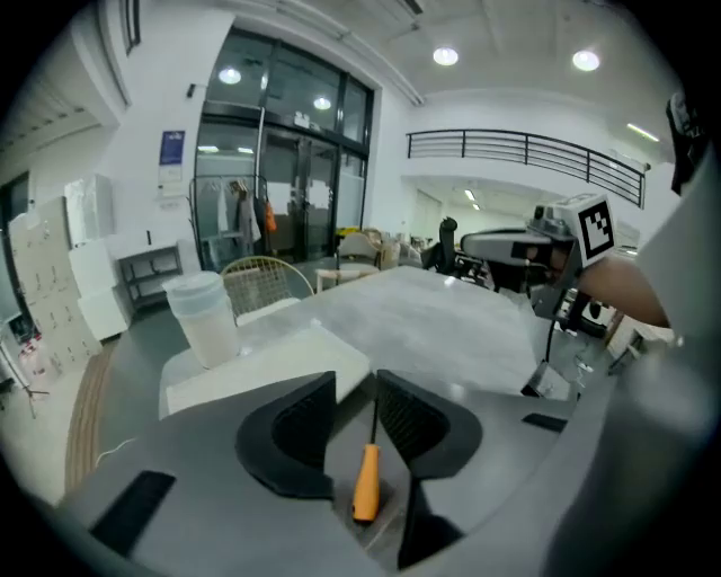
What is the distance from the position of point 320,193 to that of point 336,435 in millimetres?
3677

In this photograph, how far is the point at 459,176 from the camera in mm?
3355

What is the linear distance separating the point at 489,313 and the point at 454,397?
17.38 inches

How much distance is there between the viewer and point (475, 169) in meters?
3.049

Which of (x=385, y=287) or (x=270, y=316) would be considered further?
(x=385, y=287)

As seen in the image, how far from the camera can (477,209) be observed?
519.2cm

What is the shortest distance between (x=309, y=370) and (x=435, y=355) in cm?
27.0

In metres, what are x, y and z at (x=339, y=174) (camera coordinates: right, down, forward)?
(-0.368, -2.465, 3.210)

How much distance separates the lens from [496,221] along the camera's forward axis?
192.96 inches

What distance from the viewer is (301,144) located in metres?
2.401

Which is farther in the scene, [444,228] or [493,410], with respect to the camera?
[444,228]

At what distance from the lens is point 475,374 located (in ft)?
0.925

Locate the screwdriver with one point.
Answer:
(365, 482)

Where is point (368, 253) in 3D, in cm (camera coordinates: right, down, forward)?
(14.6, -44.5, 203.8)

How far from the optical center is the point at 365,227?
4.195 meters

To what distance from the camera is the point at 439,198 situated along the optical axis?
5.482 m

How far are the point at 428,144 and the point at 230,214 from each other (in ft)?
16.247

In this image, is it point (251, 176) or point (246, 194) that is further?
point (251, 176)
